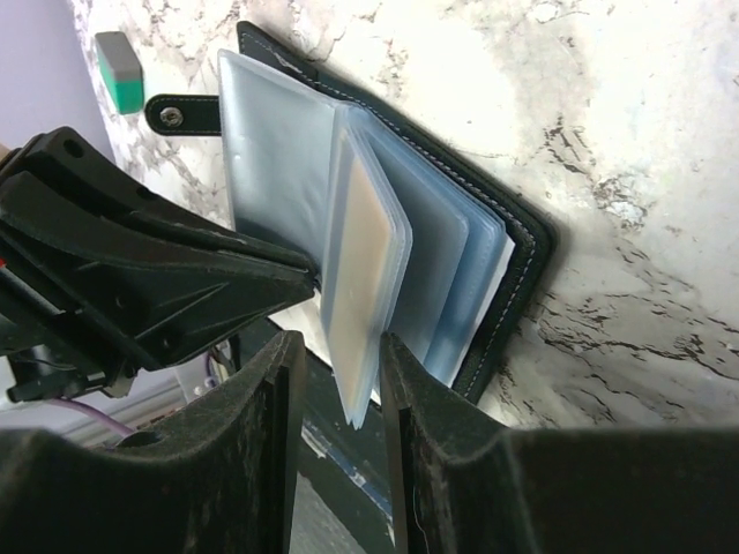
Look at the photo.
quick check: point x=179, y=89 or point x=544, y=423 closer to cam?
Point x=544, y=423
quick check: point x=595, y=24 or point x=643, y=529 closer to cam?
Point x=643, y=529
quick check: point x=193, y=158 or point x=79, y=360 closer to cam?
Point x=79, y=360
